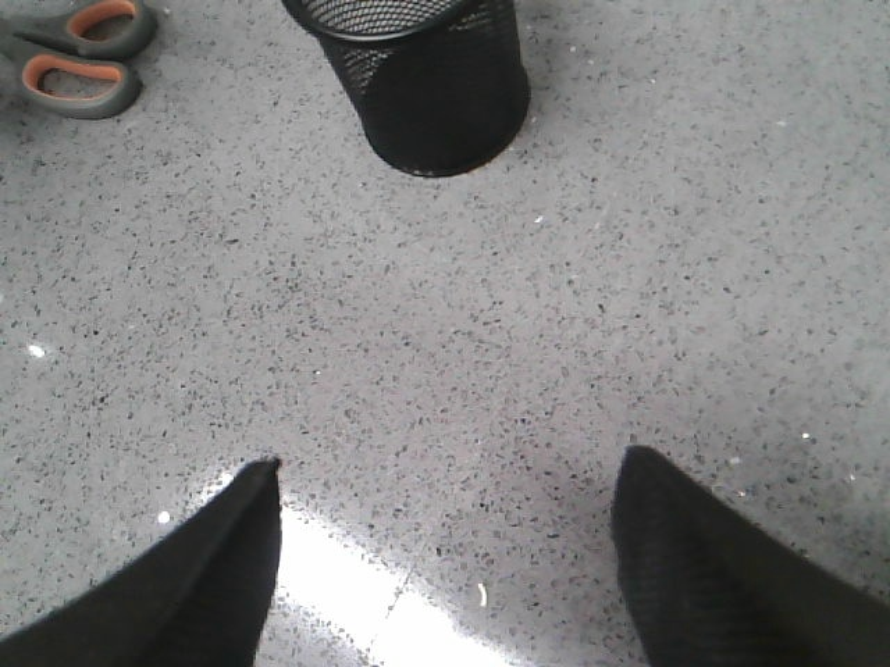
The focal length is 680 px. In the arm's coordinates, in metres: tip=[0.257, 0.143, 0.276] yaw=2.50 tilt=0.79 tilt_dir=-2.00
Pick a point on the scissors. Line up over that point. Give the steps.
Scissors: pixel (38, 45)
Going straight down, the gripper lands at: (539, 562)
Gap right in the picture ≈ -0.259 m
Gap up in the picture ≈ 0.286 m
Picture right, in the arm's axes = (cos(yaw), sin(yaw)) = (cos(2.50), sin(2.50)) = (-0.801, 0.598)
Picture up, in the arm's axes = (-sin(yaw), cos(yaw)) = (-0.598, -0.801)
Move = gap right × picture right + gap up × picture up = -0.259 × (-0.801, 0.598) + 0.286 × (-0.598, -0.801) = (0.036, -0.384) m
New position = tip + move = (0.257, 0.143) + (0.036, -0.384) = (0.293, -0.241) m
Distance to move = √(0.036² + (-0.384)²) = 0.386 m
Lined up before moving (within 0.02 m)? 0.386 ≥ 0.02, so no
